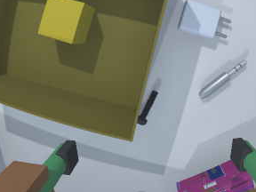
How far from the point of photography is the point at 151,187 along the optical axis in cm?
28.2

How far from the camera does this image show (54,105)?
20.1 centimetres

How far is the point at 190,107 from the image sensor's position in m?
0.24

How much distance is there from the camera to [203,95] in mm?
229

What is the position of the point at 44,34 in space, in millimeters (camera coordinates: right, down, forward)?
(-87, -62, 196)

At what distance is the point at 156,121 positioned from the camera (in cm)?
25.4

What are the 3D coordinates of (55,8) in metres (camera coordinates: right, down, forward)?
(-0.076, -0.086, 0.188)

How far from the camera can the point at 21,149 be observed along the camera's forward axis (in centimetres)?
29.0

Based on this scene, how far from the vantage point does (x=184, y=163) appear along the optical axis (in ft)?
0.87

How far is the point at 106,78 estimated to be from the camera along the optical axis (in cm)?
24.4

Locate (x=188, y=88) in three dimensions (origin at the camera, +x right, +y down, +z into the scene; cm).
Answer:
(7.2, -0.9, 24.0)

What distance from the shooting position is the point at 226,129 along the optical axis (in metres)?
0.25
